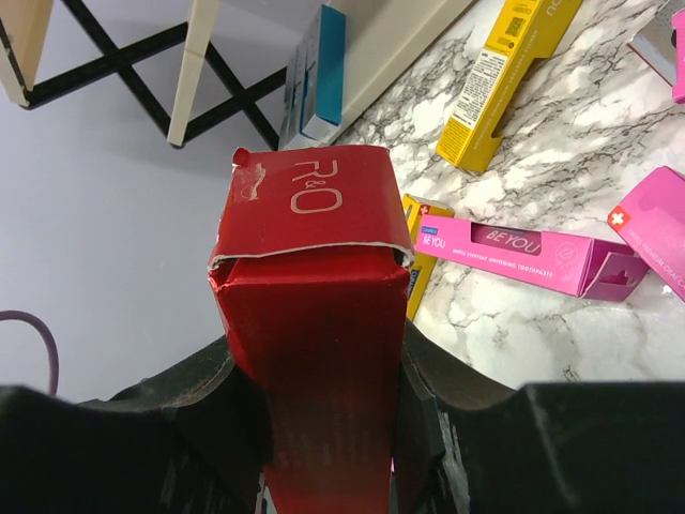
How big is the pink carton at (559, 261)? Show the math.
Physical span: about 16.2 cm
Opposite edges: (420, 234), (641, 278)
Apparent span = sqrt((641 - 420)^2 + (278 - 234)^2) = 225 px
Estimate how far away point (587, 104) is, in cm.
27.2
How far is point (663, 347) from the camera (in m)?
0.214
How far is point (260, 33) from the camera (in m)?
0.864
